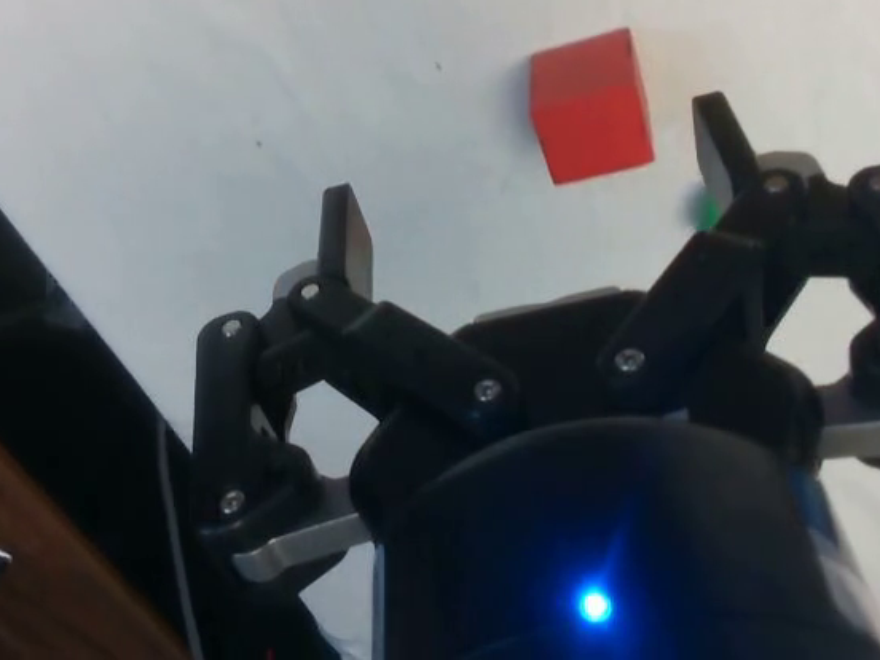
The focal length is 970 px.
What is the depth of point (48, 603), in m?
1.021
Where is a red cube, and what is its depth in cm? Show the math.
Position in the image: (589, 109)
Edges: (573, 43), (603, 172)
Size in pixels = √((603 − 573)² + (172 − 43)²) = 132 px
Physical size ≈ 6.4 cm
Depth = focal length × physical size / size in pixels = 970 × 6.4 / 132 = 47.0 cm
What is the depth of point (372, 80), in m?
0.503
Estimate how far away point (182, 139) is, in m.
0.544
